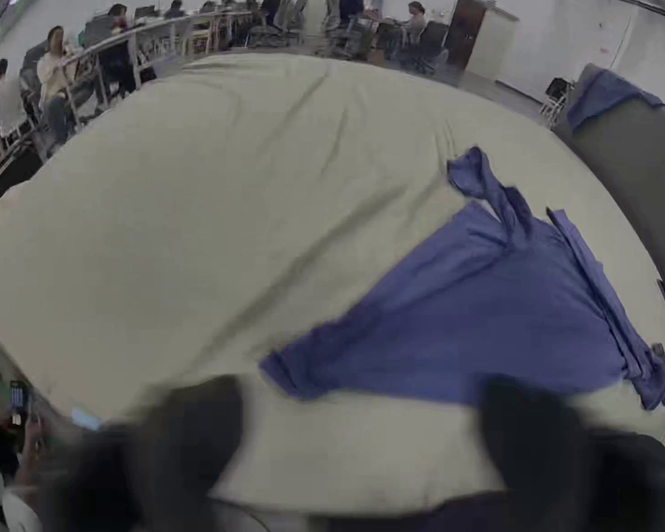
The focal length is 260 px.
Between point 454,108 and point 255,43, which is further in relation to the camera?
point 255,43

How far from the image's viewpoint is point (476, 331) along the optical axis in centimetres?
25.2

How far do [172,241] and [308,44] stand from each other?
5.326m

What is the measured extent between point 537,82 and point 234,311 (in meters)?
8.551

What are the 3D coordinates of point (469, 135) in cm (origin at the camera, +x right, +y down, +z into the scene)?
(37.2, -36.3, 58.1)

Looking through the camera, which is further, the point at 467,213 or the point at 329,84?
the point at 329,84

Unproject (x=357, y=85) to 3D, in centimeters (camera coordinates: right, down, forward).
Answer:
(6.8, -58.5, 69.9)

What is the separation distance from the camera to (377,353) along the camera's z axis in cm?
23.3

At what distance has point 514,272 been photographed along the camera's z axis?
0.307 meters

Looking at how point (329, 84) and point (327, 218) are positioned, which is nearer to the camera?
point (327, 218)

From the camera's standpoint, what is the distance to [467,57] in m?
4.514

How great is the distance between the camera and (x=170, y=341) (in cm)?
22.3

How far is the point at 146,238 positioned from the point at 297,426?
11.62 inches

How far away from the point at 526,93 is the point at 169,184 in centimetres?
839.0

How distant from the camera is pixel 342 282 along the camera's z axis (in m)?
0.282

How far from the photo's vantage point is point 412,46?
3.136 meters

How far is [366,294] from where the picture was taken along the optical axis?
27.2 centimetres

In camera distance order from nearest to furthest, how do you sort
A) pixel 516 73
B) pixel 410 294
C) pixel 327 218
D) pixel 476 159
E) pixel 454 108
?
pixel 410 294
pixel 327 218
pixel 476 159
pixel 454 108
pixel 516 73

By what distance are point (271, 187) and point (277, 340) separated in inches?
8.88

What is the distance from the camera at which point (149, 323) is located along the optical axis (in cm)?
23.0

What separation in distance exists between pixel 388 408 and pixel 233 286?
19.8 cm

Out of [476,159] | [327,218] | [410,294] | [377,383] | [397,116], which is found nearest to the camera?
[377,383]

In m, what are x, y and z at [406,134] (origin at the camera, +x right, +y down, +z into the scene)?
(0.160, -0.296, 0.512)
